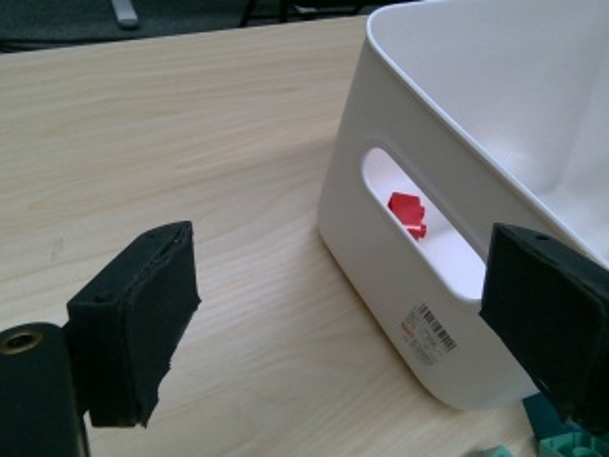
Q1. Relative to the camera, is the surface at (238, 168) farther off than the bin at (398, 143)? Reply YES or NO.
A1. YES

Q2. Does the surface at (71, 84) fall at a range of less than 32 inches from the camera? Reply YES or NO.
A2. YES

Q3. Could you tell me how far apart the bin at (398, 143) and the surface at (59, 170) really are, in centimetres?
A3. ~24.0 centimetres

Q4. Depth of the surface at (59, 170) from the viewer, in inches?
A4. ~11.3 inches

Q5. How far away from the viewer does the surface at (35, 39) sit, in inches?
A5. ~54.5 inches

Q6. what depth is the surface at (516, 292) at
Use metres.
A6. ~0.082 metres

